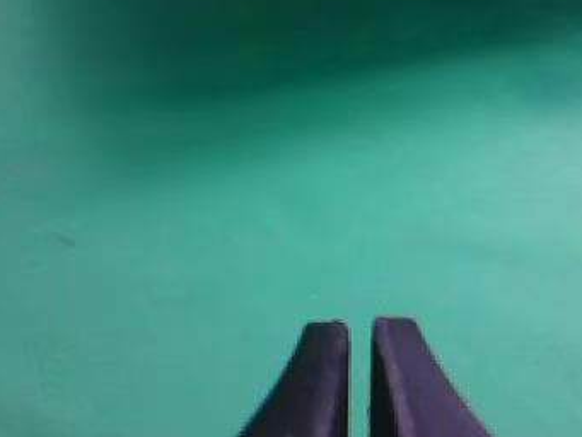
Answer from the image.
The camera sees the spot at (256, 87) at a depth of 49.2 centimeters.
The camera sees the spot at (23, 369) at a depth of 35.5 centimeters.
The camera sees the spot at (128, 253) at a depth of 39.9 centimeters.
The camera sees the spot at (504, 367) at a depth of 33.4 centimeters.
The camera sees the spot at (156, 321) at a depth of 36.7 centimeters.
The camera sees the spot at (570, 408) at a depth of 31.7 centimeters.
